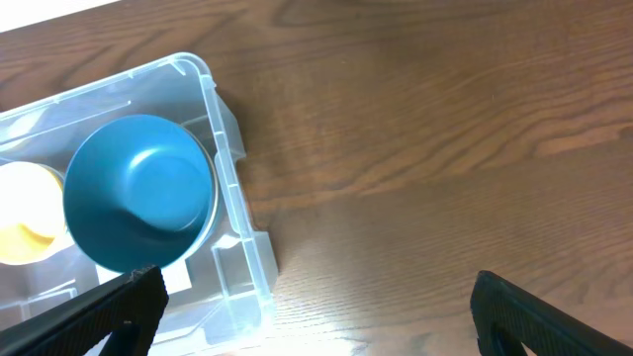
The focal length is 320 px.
**Horizontal alignment with the light blue cup requires moving which way, left or right?
(A) right
(B) left**
B

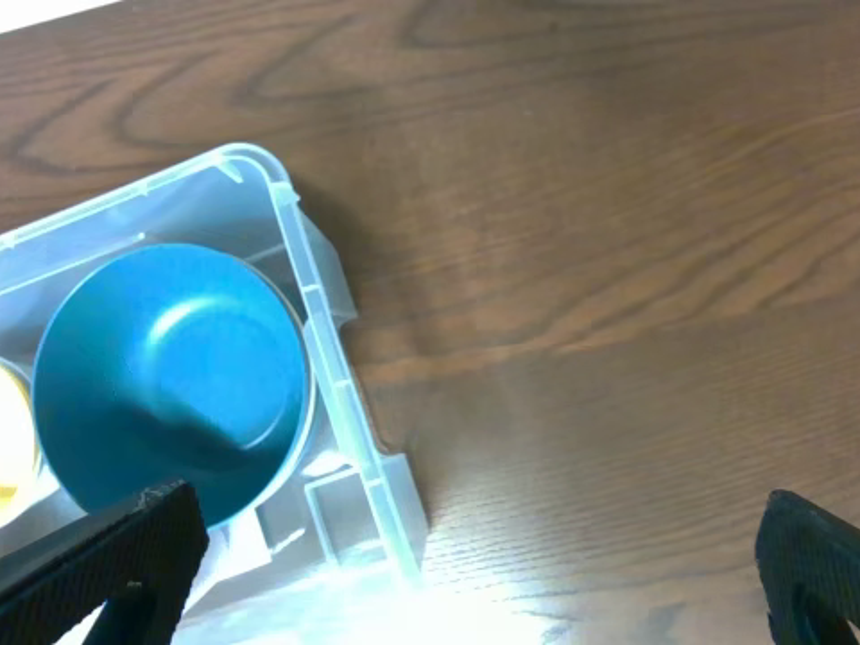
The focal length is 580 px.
**Horizontal alignment with the container at (335,549) requires moving which way, left or right?
(A) left
(B) right**
A

